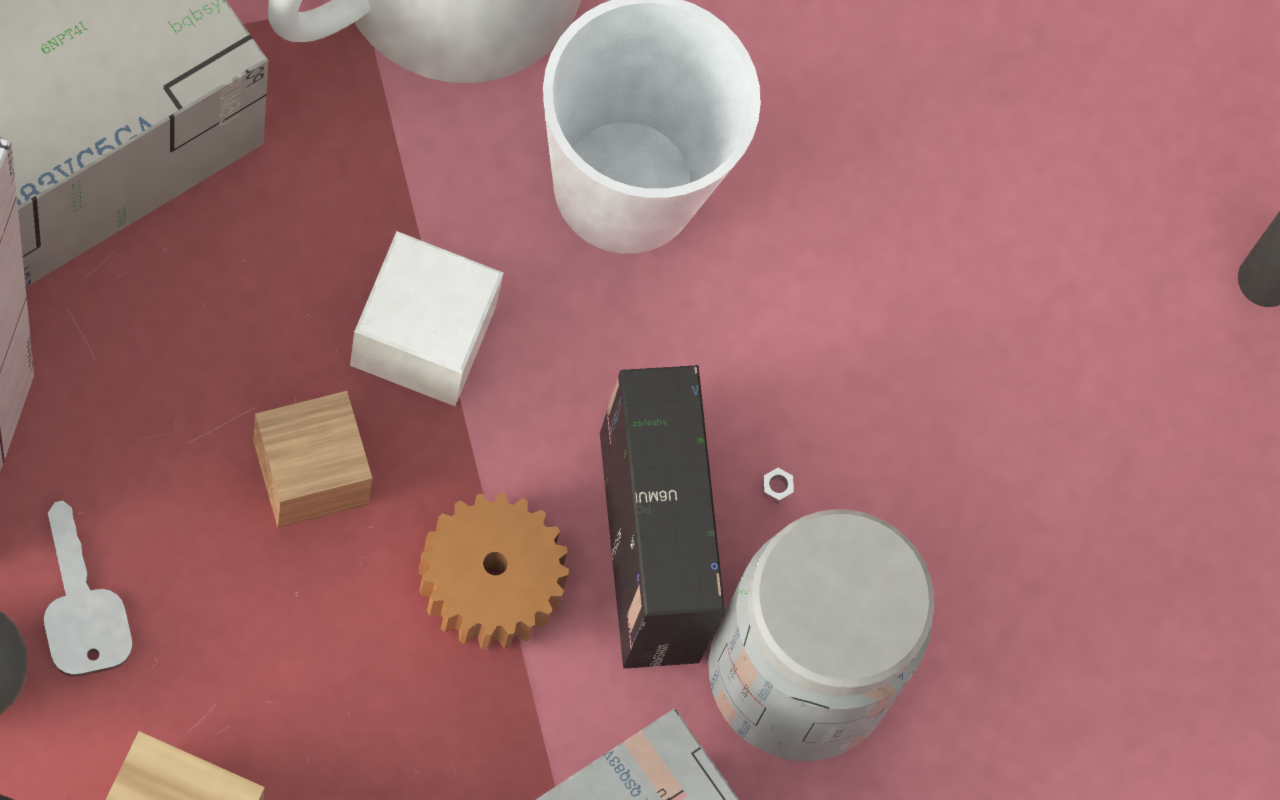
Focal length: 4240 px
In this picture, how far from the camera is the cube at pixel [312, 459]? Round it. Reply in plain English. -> The camera's distance to the cube at pixel [312, 459] comes out to 1.3 metres.
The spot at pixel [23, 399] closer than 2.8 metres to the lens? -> Yes
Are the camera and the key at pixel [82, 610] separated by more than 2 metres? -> No
